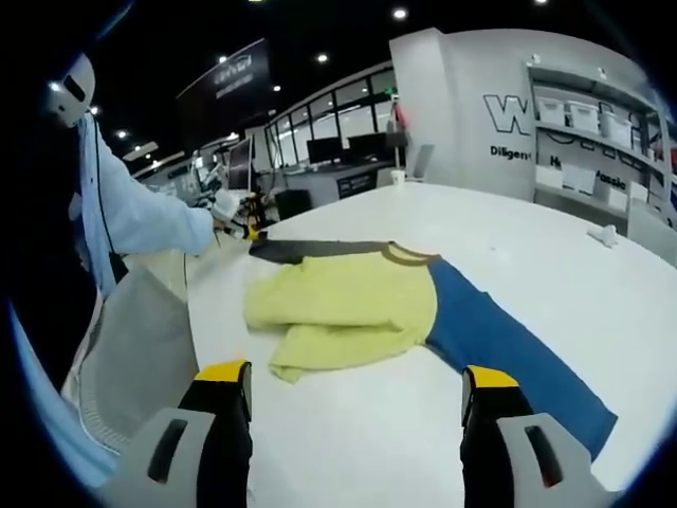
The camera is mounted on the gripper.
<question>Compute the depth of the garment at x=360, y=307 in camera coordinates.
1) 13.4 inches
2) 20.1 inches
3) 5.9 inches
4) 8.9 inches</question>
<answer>1)</answer>
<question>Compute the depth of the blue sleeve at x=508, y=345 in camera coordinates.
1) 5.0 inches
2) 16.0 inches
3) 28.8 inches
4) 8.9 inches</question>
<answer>4)</answer>
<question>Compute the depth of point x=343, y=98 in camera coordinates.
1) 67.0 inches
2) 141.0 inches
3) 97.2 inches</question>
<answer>2)</answer>
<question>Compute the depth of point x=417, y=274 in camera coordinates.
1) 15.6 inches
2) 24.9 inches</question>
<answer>1)</answer>
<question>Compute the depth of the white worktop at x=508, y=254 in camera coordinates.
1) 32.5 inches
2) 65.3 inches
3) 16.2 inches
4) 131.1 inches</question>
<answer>3)</answer>
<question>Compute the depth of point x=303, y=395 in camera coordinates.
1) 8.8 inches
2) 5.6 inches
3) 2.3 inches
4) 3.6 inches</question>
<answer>1)</answer>
